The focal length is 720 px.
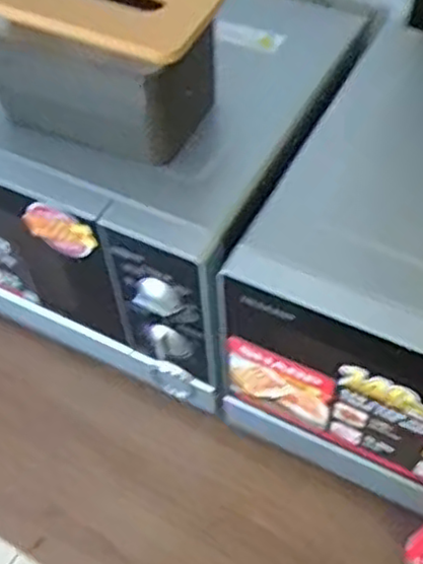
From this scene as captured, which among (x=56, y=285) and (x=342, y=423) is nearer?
(x=342, y=423)

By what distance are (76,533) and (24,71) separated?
43.9 cm

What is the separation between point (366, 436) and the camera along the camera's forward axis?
62.6 centimetres

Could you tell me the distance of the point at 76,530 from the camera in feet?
2.32

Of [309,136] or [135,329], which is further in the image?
[135,329]

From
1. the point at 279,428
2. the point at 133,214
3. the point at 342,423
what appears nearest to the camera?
the point at 133,214

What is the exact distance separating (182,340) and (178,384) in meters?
0.09

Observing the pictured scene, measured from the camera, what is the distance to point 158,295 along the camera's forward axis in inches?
23.88

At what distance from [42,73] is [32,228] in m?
0.13

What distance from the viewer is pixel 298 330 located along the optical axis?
1.808 feet

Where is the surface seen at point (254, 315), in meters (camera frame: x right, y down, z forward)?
(0.033, 0.027, 0.559)

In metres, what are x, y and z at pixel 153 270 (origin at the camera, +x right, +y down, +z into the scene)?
(-0.048, -0.009, 0.587)

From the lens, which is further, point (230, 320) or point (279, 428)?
point (279, 428)

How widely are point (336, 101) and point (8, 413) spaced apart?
1.574 feet

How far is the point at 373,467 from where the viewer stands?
66.4cm

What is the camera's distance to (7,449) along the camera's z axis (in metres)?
0.78

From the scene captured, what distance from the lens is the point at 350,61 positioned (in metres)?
0.66

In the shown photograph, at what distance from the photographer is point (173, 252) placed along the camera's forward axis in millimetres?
557

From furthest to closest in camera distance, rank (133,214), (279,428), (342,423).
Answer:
1. (279,428)
2. (342,423)
3. (133,214)

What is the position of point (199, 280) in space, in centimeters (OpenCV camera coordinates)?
(-1.0, -0.1, 55.9)

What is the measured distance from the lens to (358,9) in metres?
0.74

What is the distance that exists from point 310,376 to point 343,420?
0.191ft

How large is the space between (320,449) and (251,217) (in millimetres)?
255
